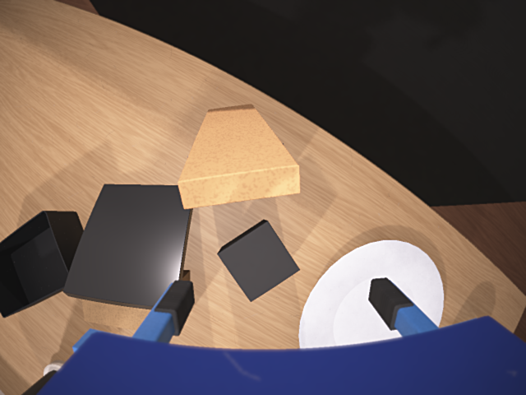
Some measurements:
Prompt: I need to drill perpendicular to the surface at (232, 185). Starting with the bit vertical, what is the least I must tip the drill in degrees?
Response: Approximately 30 deg.

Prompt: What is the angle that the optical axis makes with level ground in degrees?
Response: Approximately 85 deg.

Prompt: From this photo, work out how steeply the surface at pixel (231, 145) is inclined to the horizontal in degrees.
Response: Approximately 60 deg.

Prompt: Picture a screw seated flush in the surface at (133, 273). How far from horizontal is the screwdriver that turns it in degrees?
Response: Approximately 52 deg.

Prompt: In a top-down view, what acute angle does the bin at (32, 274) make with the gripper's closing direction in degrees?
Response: Approximately 26 deg.

